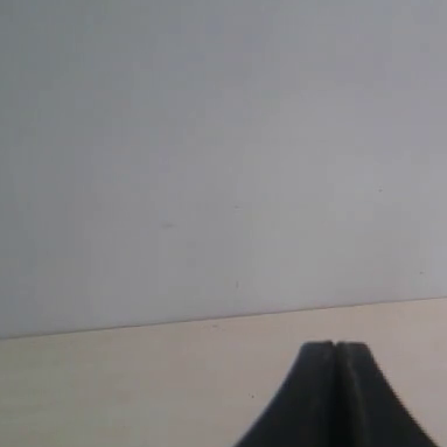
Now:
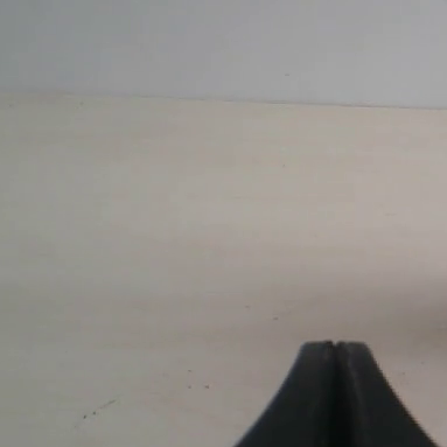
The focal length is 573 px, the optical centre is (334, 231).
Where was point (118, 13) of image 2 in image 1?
out of view
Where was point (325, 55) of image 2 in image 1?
[25, 289]
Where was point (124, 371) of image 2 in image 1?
out of view
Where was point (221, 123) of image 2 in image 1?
out of view
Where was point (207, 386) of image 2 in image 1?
out of view
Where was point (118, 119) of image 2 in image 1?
out of view
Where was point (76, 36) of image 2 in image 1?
out of view
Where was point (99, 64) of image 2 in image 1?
out of view
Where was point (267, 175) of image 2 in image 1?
out of view
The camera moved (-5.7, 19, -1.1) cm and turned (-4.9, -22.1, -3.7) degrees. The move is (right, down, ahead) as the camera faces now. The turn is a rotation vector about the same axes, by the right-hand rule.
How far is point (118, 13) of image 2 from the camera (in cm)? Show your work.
In image 1: out of view, so can't triangulate
Estimated depth ≈ 61.7 cm
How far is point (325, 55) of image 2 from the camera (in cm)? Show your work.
In image 1: (25, 289)
Lens distortion: small
With the camera's turn undone = (25, 289) rotated by (4.9, 22.1, 3.7) degrees = (271, 224)
Parallax in y = 224 - 55 = 169 px
Pixels from centre = 224 - 231 = -7 px
Depth = (focal length · move down - pixels from centre · move ahead) / parallax = (573 · 19 - (-7) · (-1.1)) / 169 = (10887 - 7.7) / 169 = 10879.3 / 169 = 64.4 cm
